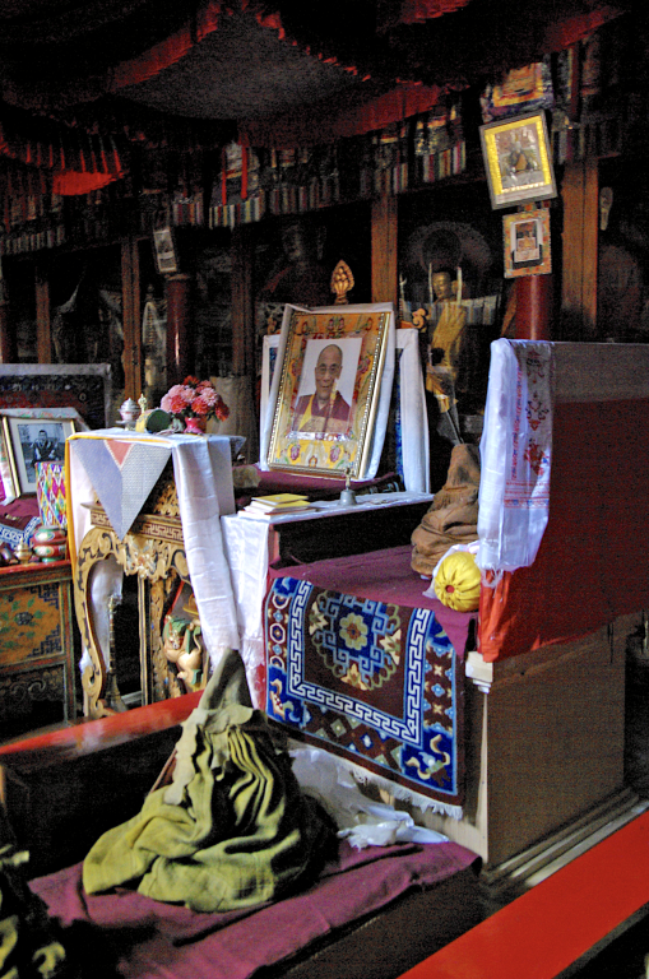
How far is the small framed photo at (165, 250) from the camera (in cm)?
659.0
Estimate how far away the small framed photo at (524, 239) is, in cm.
435.2
